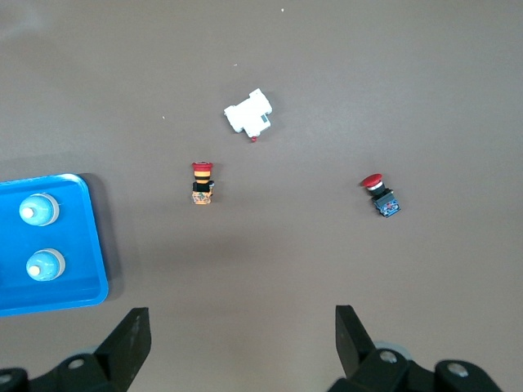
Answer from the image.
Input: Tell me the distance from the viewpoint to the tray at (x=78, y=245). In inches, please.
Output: 25.0 inches
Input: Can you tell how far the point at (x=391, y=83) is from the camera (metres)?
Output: 0.577 metres
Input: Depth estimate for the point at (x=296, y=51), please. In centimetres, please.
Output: 57.5 centimetres
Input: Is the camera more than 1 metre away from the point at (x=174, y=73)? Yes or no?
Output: No
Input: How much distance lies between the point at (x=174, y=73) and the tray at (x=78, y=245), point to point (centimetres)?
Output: 39.3 centimetres
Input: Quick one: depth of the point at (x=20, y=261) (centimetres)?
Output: 64.3 centimetres
